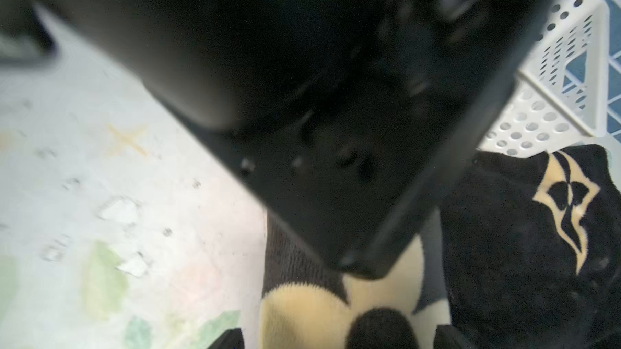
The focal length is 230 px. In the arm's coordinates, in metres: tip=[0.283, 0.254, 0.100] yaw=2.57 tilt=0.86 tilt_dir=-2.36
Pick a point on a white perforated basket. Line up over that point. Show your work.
White perforated basket: at (552, 113)
Spot straight below the gripper: (330, 333)
Offset right in the image ≈ 0.200 m
Offset up in the image ≈ 0.156 m
Image right, in the arm's axes = (cos(yaw), sin(yaw)) = (cos(2.57), sin(2.57)) = (-0.841, 0.541)
Image up, in the arm's axes = (-sin(yaw), cos(yaw)) = (-0.541, -0.841)
Move = offset right × image right + offset up × image up = 0.200 × (-0.841, 0.541) + 0.156 × (-0.541, -0.841) = (-0.253, -0.023) m
New position = tip + move = (0.283, 0.254) + (-0.253, -0.023) = (0.030, 0.231) m
Distance to move = √((-0.253)² + (-0.023)²) = 0.254 m
Lined up to begin with (within 0.02 m)? 0.254 ≥ 0.02, so no
